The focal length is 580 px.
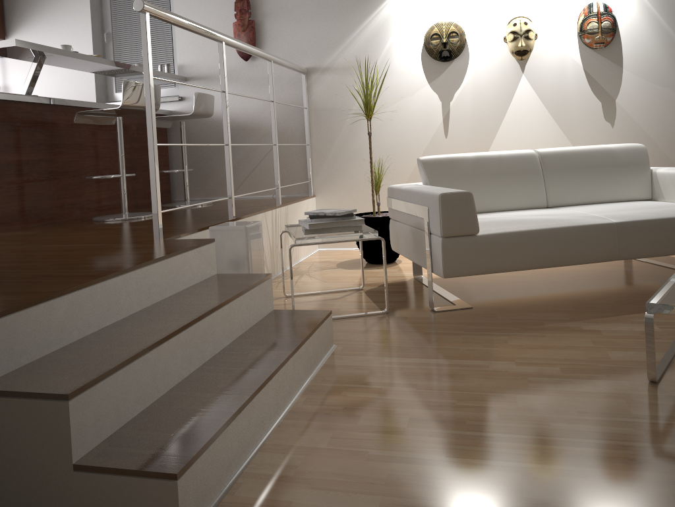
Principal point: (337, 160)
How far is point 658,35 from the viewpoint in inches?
160

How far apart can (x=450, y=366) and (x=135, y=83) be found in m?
2.51

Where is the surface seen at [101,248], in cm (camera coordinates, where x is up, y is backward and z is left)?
(-36, -236, 97)

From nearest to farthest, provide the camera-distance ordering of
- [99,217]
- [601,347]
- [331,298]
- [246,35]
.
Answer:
[601,347] → [331,298] → [99,217] → [246,35]

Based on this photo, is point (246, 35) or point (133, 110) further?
point (246, 35)

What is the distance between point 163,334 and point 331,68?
3.32 metres

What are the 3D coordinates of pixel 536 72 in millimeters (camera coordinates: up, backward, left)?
(653, -4287, -1481)

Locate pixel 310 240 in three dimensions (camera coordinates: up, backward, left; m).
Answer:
(-0.37, -2.71, 0.13)

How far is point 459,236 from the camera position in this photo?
2640mm

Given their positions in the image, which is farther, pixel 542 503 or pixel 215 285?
pixel 215 285

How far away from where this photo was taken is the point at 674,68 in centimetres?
405

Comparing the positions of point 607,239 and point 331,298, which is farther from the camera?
point 331,298

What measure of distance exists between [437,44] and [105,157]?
260 centimetres

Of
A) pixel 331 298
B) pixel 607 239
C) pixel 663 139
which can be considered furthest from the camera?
pixel 663 139

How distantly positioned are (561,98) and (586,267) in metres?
1.33

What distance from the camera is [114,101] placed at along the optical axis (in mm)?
5386

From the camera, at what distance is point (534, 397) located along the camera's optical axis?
1.77m

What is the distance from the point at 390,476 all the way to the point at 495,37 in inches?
141

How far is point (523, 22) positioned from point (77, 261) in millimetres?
3410

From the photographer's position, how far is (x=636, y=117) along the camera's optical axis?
13.5ft

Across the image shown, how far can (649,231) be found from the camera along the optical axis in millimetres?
2794

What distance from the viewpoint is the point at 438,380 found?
1944mm

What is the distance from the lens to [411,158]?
454cm
